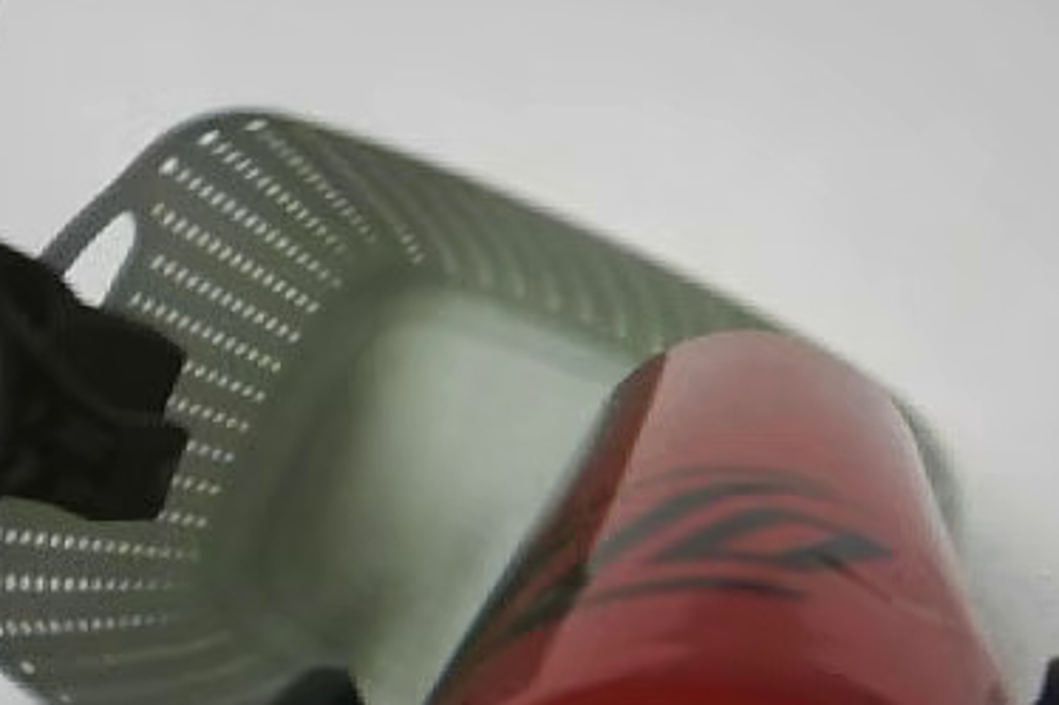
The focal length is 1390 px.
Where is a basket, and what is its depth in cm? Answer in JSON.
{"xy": [406, 341], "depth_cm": 44.9}
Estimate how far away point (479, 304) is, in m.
0.445
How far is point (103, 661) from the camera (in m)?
0.360
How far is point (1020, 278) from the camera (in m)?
0.446
